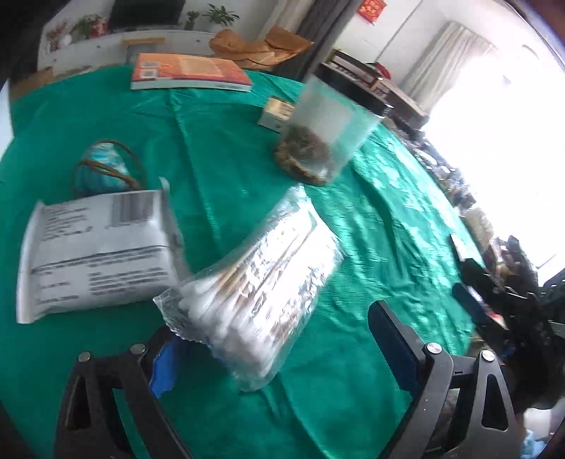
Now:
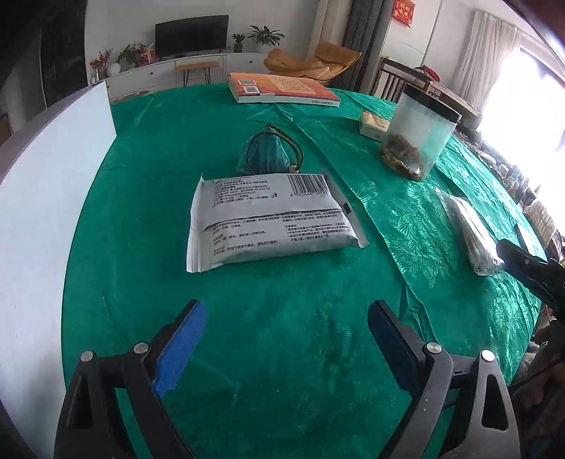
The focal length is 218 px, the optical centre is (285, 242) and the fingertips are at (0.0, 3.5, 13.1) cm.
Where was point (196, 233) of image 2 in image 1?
[26, 276]
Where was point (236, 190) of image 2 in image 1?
[57, 223]
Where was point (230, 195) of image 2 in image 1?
[51, 230]
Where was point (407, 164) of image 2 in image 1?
[306, 165]
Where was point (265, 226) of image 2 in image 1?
[71, 274]
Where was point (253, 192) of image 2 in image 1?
[69, 225]
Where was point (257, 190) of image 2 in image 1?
[74, 222]
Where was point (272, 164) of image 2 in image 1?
[102, 181]
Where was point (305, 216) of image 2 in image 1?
[115, 259]
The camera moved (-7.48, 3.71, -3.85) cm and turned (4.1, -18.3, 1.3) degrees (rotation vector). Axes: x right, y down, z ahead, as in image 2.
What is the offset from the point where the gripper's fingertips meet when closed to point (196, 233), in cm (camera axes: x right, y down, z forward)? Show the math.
In image 1: (26, 276)
Lens distortion: too large to triangulate
Depth by eye ≈ 13.9 cm
Right of the camera ≈ -6.1 cm
Down from the camera ≈ -0.6 cm
Offset = (right, down, depth) - fingertips = (-6.1, -0.6, 13.9) - (0.0, 3.5, 13.1) = (-6.1, -4.1, 0.8) cm
Between the fingers? no
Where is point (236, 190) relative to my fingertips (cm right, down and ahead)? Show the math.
In image 1: (57, 223)
Lens distortion: too large to triangulate
Depth by eye ≈ 15.8 cm
Right of the camera ≈ -3.7 cm
Down from the camera ≈ -3.9 cm
Offset = (right, down, depth) - fingertips = (-3.7, -3.9, 15.8) - (0.0, 3.5, 13.1) = (-3.7, -7.4, 2.7) cm
Between the fingers? no
